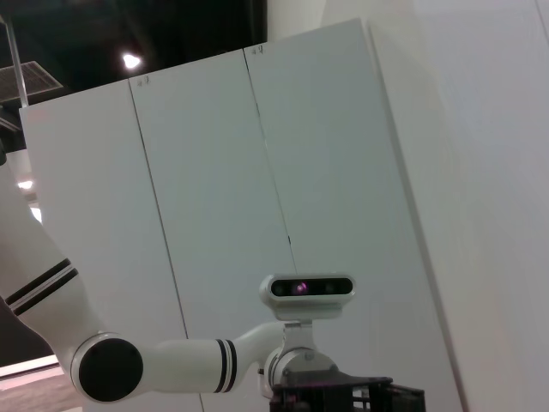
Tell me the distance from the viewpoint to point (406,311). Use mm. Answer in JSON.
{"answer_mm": 1533}
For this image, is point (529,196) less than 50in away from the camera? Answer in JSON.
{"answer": true}
